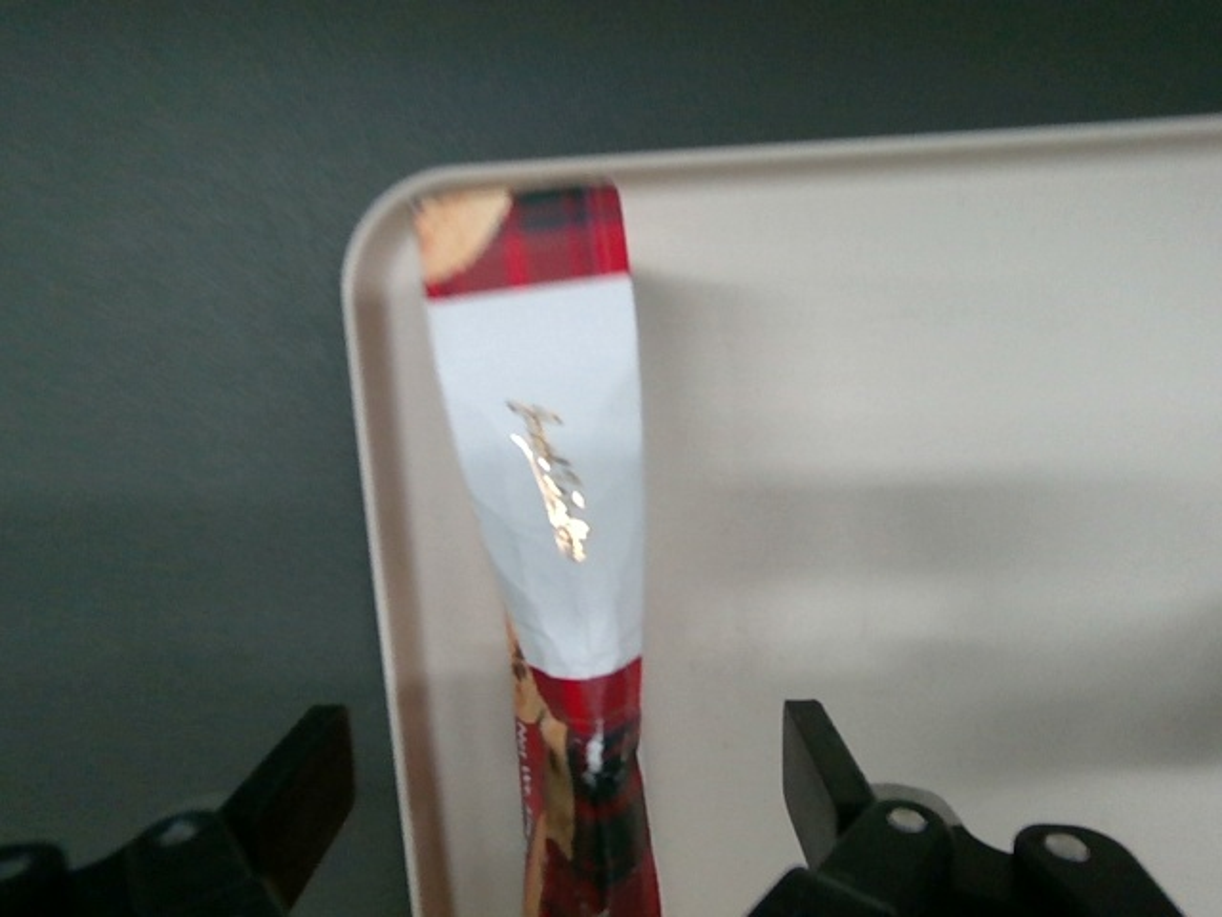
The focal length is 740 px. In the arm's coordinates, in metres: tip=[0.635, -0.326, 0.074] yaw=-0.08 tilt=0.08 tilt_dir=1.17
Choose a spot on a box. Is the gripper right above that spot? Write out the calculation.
Box: at (554, 554)
Spot straight below the gripper: (561, 705)
Error right in the picture ≈ 0.000 m
Error up in the picture ≈ 0.037 m
Picture right, in the arm's axes = (cos(yaw), sin(yaw)) = (cos(-0.08), sin(-0.08)) = (0.997, -0.080)
Picture up, in the arm's axes = (-sin(yaw), cos(yaw)) = (0.080, 0.997)
Move = error right × picture right + error up × picture up = 0.000 × (0.997, -0.080) + 0.037 × (0.080, 0.997) = (0.003, 0.037) m
Target = tip + move = (0.635, -0.326) + (0.003, 0.037) = (0.638, -0.289) m
Length of the move = √(0.003² + 0.037²) = 0.037 m
Lined up (within 0.02 m)? 0.037 ≥ 0.02, so no
